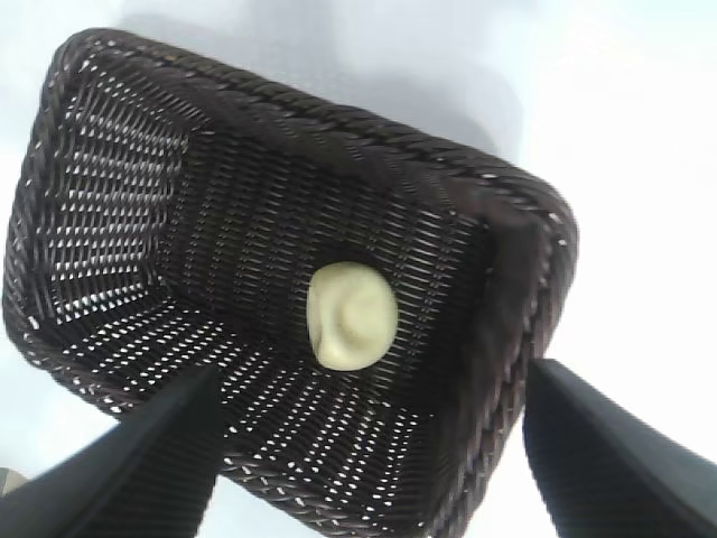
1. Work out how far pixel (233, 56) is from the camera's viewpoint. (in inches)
15.2 inches
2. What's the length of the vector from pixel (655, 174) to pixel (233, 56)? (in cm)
27.2 centimeters
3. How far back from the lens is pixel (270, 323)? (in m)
0.379 meters
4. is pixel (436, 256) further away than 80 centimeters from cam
nope
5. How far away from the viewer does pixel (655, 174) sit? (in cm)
32.3 centimeters
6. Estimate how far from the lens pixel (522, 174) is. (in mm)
241 millimeters
